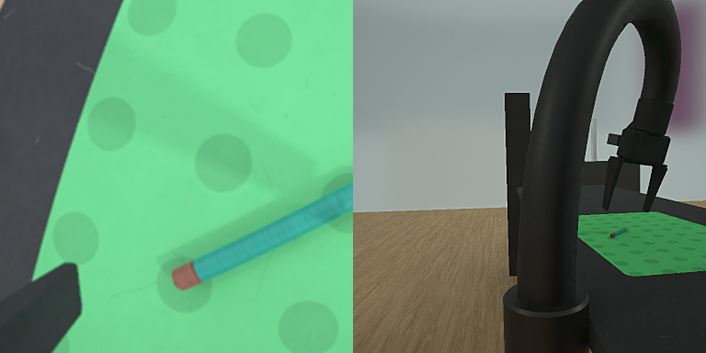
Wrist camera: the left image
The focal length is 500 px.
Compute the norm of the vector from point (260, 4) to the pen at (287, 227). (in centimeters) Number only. 8.5
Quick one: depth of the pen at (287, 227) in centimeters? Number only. 16.8
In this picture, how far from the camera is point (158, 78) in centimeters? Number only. 19.5
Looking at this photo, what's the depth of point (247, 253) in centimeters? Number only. 17.3
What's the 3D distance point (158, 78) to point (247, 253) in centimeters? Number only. 7.6
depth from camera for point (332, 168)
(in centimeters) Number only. 17.3
